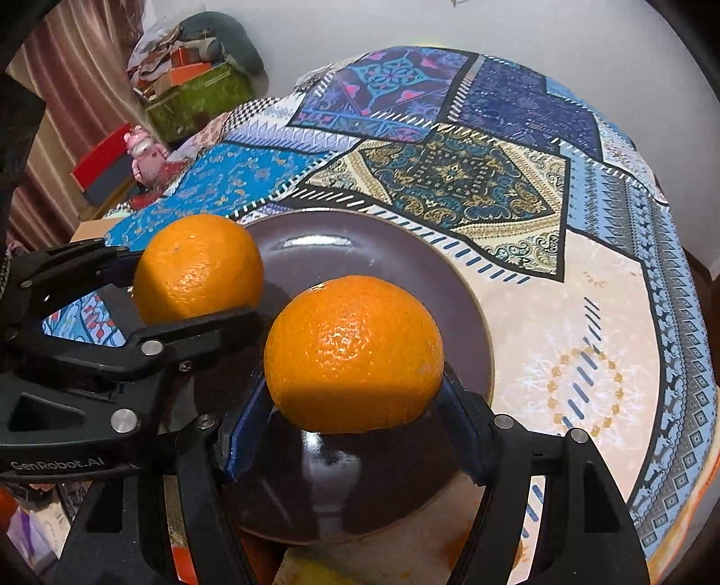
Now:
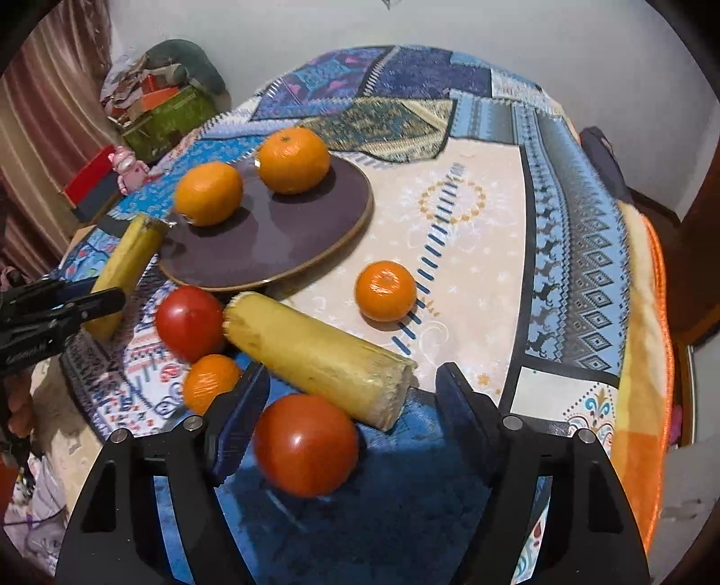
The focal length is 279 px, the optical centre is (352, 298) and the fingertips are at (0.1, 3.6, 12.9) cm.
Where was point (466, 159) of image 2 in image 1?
[596, 290]
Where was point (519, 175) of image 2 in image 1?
[654, 350]
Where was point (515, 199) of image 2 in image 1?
[646, 404]
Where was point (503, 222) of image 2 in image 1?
[629, 445]
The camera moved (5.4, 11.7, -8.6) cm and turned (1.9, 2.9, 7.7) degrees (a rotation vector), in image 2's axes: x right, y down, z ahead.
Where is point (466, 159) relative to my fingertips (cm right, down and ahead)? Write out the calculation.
Match in image 1: (596, 290)
Lens distortion: too large to triangulate
Depth by eye ~ 24.0 cm
Right of the camera ~ 11.6 cm
Down from the camera ~ -14.1 cm
Offset = (right, down, depth) - fingertips = (11.6, -14.1, 24.0) - (0.1, 3.6, 12.9) = (11.5, -17.7, 11.1) cm
If I closed now, would that point be between the fingertips? no
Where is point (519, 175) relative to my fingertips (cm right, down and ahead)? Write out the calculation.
Match in image 1: (654, 350)
Lens distortion: too large to triangulate
Depth by eye ~ 19.6 cm
Right of the camera ~ 14.8 cm
Down from the camera ~ -10.9 cm
Offset = (right, down, depth) - fingertips = (14.8, -10.9, 19.6) - (0.1, 3.6, 12.9) = (14.7, -14.5, 6.7) cm
If I closed now, would that point be between the fingertips? no
